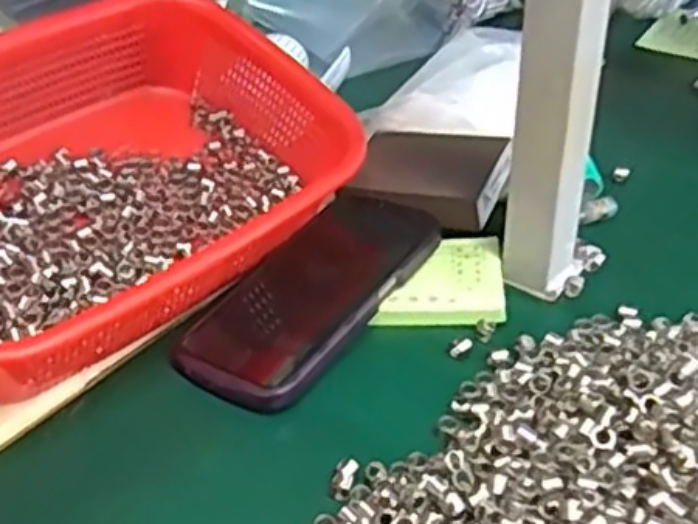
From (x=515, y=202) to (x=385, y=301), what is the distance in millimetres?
90

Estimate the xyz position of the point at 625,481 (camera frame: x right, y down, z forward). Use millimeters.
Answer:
(120, 95, 397)

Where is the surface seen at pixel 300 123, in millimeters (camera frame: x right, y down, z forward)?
(-37, -104, 681)

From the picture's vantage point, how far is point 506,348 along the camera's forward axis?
48.1 centimetres

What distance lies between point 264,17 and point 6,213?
415mm

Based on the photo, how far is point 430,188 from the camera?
563 mm

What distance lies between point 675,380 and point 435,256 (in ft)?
0.522

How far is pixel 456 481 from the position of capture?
0.398m

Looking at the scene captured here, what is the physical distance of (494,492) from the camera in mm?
394

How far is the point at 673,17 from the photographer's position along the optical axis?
842 millimetres

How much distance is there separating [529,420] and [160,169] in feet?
0.938

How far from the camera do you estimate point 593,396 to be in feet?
1.402

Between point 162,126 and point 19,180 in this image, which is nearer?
point 19,180

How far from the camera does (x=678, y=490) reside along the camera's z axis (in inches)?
15.37

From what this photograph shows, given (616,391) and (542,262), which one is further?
(542,262)

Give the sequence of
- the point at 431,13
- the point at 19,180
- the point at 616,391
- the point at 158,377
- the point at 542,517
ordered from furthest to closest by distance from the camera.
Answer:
the point at 431,13
the point at 19,180
the point at 158,377
the point at 616,391
the point at 542,517

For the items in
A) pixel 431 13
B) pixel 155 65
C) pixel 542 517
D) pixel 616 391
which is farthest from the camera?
pixel 431 13

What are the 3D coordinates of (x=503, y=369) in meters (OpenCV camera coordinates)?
(0.079, 0.056, 0.470)

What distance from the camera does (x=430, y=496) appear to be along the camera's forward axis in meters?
0.394

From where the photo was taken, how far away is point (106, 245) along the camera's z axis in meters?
0.522

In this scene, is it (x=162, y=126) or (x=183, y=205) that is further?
(x=162, y=126)

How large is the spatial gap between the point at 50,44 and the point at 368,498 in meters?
0.357

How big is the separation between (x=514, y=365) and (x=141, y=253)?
0.220 metres
